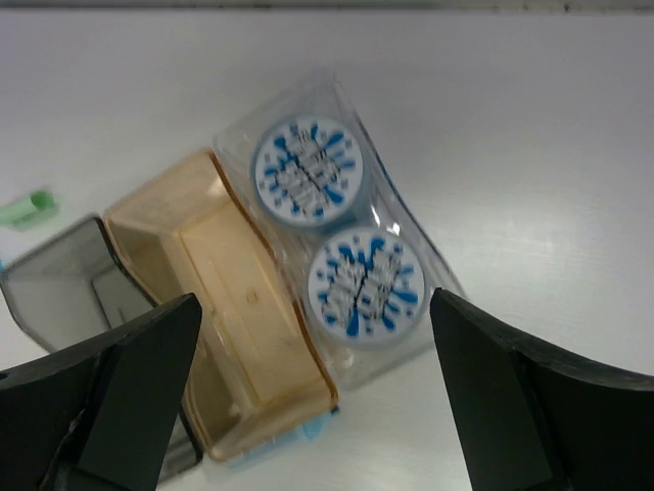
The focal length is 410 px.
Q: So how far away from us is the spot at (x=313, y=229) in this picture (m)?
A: around 0.21 m
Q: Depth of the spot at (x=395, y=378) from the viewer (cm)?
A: around 27 cm
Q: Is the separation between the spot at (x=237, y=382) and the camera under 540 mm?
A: yes
